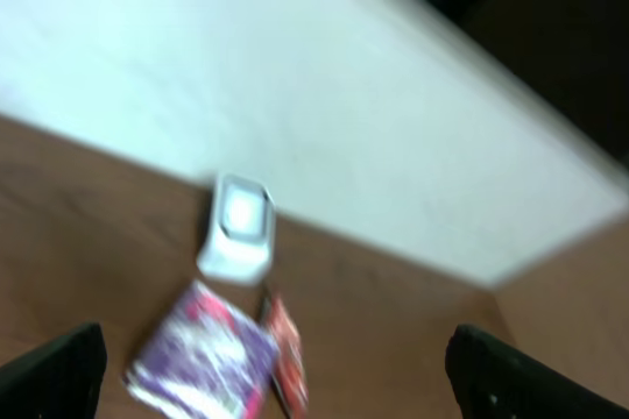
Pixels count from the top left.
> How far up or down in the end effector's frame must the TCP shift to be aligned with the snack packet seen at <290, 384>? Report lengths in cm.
Move 31.2 cm down.
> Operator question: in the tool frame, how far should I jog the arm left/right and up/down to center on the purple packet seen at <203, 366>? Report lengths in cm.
Go 7.1 cm left and 23.0 cm down.
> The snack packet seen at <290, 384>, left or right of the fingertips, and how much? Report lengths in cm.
Roughly 1.9 cm right.
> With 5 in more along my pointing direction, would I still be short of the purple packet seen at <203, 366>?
yes
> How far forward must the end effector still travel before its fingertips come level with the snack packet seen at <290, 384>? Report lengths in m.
Approx. 0.241 m.
